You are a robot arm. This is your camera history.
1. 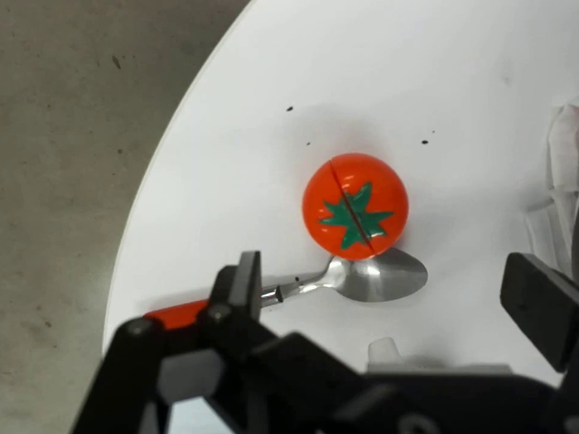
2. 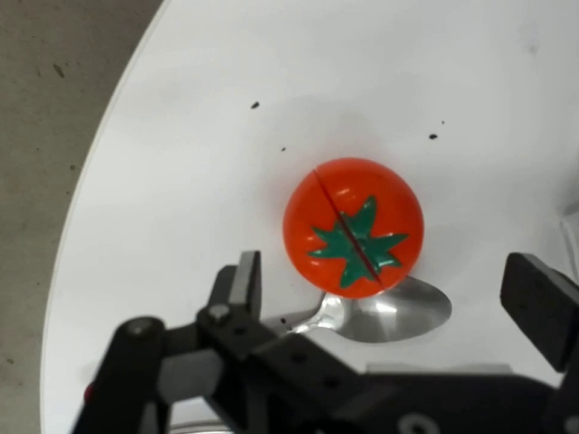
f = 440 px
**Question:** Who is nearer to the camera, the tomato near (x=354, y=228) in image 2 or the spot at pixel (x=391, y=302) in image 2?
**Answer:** the tomato near (x=354, y=228) in image 2

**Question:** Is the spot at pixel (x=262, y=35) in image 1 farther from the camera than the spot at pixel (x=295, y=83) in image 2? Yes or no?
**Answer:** yes

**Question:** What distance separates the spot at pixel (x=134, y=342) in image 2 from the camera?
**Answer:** 4.0 in

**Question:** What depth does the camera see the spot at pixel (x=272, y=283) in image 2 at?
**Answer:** 8.9 in

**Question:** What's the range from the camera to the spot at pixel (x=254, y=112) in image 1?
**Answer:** 10.3 in

